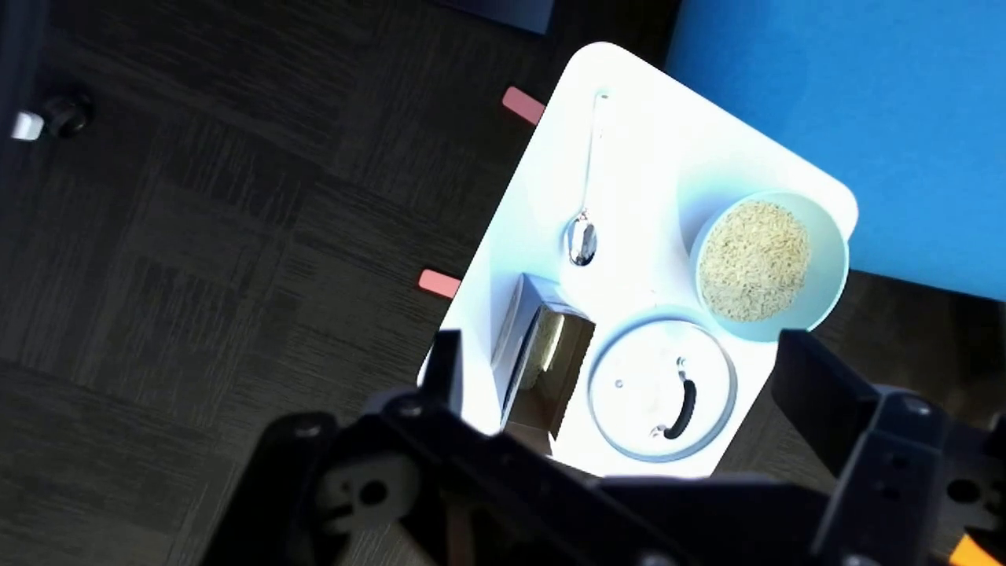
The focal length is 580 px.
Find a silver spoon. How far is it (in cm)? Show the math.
Position in the image: (581, 233)
Edge pixels: (579, 266), (594, 100)
Span in pixels = √((594 − 579)² + (266 − 100)²) = 167 px
True span ≈ 16.6 cm
Depth = focal length × true span / span in pixels = 580 × 16.6 / 167 = 57.7 cm
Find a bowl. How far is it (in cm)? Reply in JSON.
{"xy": [802, 317], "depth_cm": 56.6}
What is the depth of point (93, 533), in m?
1.271
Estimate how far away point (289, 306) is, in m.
1.191
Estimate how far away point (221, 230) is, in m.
1.145
